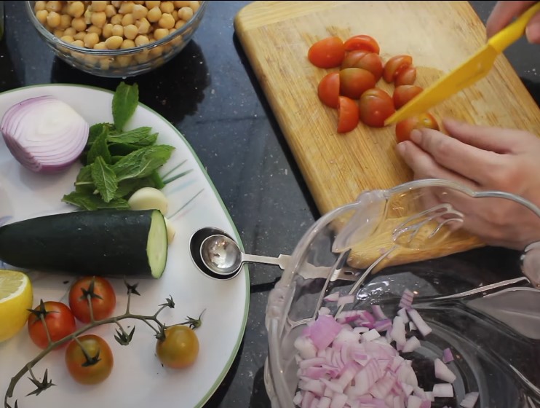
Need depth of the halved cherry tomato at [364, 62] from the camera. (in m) 0.58 meters, roughly.
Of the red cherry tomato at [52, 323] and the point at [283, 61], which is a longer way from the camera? It would be the point at [283, 61].
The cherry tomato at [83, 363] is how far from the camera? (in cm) Its depth is about 47 centimeters.
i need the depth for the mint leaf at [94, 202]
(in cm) Depth: 53 centimeters.
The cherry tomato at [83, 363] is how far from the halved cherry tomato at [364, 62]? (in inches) Just about 11 inches.
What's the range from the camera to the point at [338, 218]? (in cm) Roughly 47 centimeters from the viewpoint.
